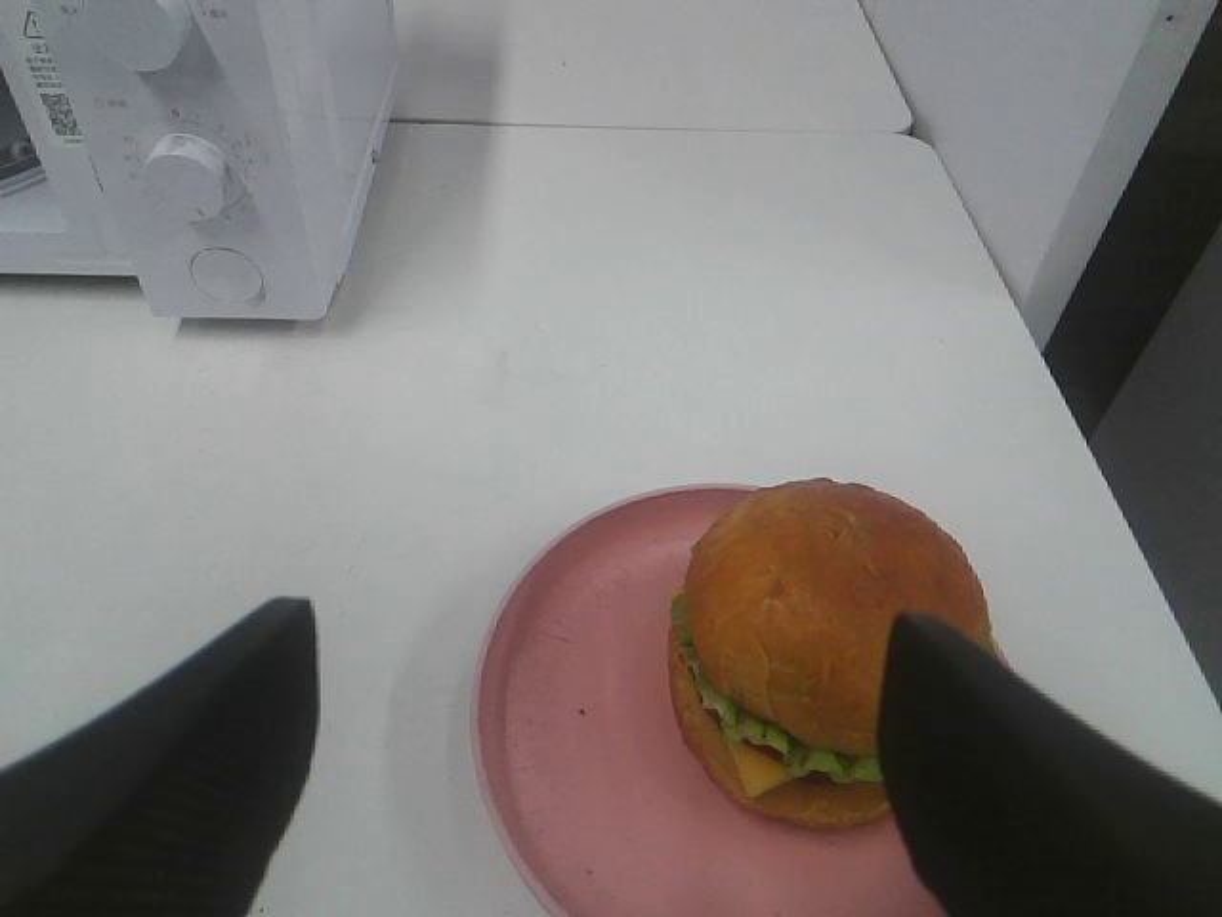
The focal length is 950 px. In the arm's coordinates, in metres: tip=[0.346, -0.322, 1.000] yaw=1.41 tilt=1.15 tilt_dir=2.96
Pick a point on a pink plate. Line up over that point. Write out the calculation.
Pink plate: at (575, 747)
Spot straight below the gripper: below the picture
Gap right in the picture ≈ 0.001 m
Gap up in the picture ≈ 0.109 m
Picture right, in the arm's axes = (cos(yaw), sin(yaw)) = (cos(1.41), sin(1.41)) = (0.160, 0.987)
Picture up, in the arm's axes = (-sin(yaw), cos(yaw)) = (-0.987, 0.160)
Move = gap right * picture right + gap up * picture up = 0.001 * (0.160, 0.987) + 0.109 * (-0.987, 0.160) = (-0.107, 0.018) m
Goal = tip + move = (0.346, -0.322) + (-0.107, 0.018) = (0.239, -0.304) m
Distance to move = sqrt((-0.107)^2 + 0.018^2) = 0.109 m
Lined up before the move (within 0.02 m)? 0.109 >= 0.02, so no
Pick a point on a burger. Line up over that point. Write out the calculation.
Burger: at (825, 648)
Spot straight below the gripper: below the picture
Gap right in the picture ≈ 0.076 m
Gap up in the picture ≈ 0.098 m
Picture right, in the arm's axes = (cos(yaw), sin(yaw)) = (cos(1.41), sin(1.41)) = (0.160, 0.987)
Picture up, in the arm's axes = (-sin(yaw), cos(yaw)) = (-0.987, 0.160)
Move = gap right * picture right + gap up * picture up = 0.076 * (0.160, 0.987) + 0.098 * (-0.987, 0.160) = (-0.085, 0.091) m
Goal = tip + move = (0.346, -0.322) + (-0.085, 0.091) = (0.261, -0.231) m
Distance to move = sqrt((-0.085)^2 + 0.091^2) = 0.125 m
Lined up before the move (within 0.02 m)? 0.125 >= 0.02, so no
